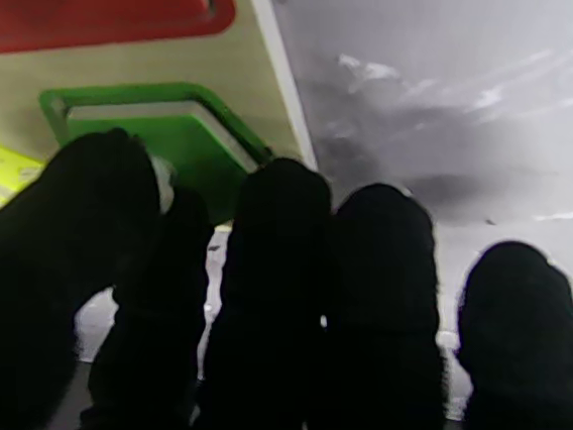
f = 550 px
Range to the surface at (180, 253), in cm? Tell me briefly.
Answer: The surface at (180, 253) lies at roughly 12.2 centimeters from the camera.
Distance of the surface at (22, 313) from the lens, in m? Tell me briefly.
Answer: The surface at (22, 313) appears at a camera distance of 0.061 meters.
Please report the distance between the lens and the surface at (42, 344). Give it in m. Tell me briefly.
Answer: Measured from the camera, the surface at (42, 344) is 0.062 meters away.
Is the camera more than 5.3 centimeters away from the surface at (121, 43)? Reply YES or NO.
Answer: YES
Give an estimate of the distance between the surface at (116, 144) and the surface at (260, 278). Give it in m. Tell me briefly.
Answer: Taking depth into account, the surface at (116, 144) and the surface at (260, 278) are 0.038 meters apart.
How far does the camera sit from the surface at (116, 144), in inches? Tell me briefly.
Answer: Measured from the camera, the surface at (116, 144) is 3.5 inches away.
